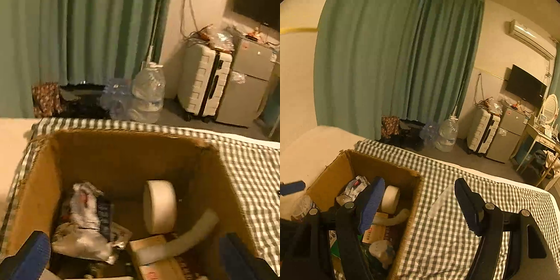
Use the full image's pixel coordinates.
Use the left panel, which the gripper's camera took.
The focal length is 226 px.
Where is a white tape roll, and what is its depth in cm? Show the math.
Position in the image: (160, 206)
Edge pixels: (160, 179), (160, 234)
Apparent size = 234 - 179 = 55 px
Actual size ≈ 7.6 cm
Depth = focal length × actual size / apparent size = 226 × 7.6 / 55 = 31.2 cm
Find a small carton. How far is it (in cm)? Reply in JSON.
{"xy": [161, 275], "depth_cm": 26.0}
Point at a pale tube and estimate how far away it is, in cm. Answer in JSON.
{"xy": [191, 238], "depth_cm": 27.4}
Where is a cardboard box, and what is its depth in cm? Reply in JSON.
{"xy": [220, 185], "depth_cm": 26.7}
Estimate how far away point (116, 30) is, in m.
1.670
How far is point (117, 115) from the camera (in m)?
1.619
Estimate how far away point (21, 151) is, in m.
0.427
